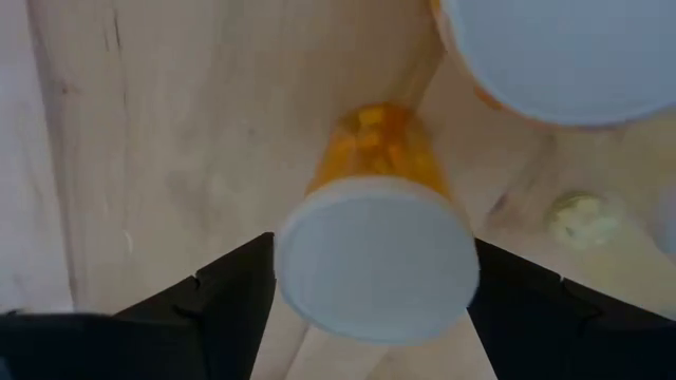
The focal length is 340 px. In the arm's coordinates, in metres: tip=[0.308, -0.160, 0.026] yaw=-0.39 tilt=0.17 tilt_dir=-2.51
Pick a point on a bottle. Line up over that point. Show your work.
Bottle: pixel (372, 248)
Where the gripper would land: (372, 253)
Gap right in the picture ≈ 0.000 m
Gap up in the picture ≈ 0.022 m
Picture right, in the arm's axes = (cos(yaw), sin(yaw)) = (cos(-0.39), sin(-0.39)) = (0.925, -0.380)
Picture up, in the arm's axes = (-sin(yaw), cos(yaw)) = (0.380, 0.925)
Move = gap right × picture right + gap up × picture up = 0.000 × (0.925, -0.380) + 0.022 × (0.380, 0.925) = (0.008, 0.020) m
Goal = tip + move = (0.308, -0.160) + (0.008, 0.020) = (0.316, -0.140) m
Length of the move = √(0.008² + 0.020²) = 0.022 m
Lined up already (within 0.02 m)? 0.022 ≥ 0.02, so no
